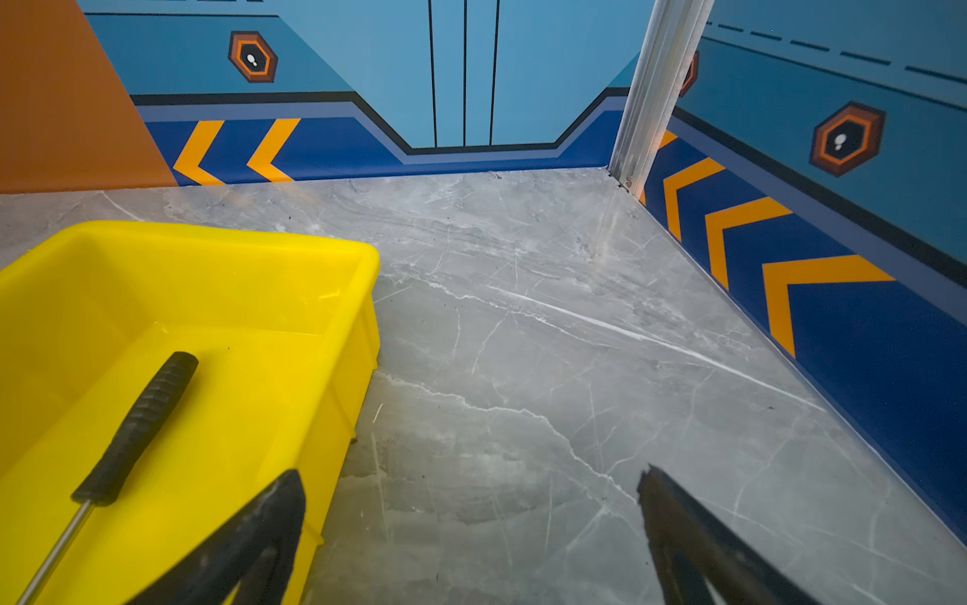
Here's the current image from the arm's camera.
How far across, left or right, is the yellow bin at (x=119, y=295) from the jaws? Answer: Left by 22.1 cm.
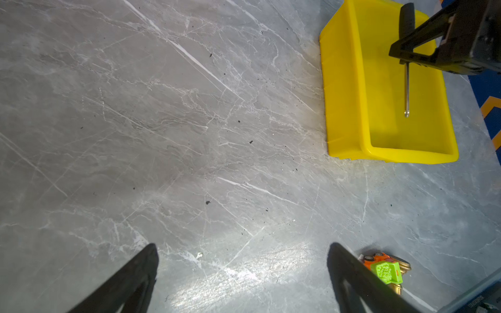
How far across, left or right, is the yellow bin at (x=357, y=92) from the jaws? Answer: Right by 15.2 cm.
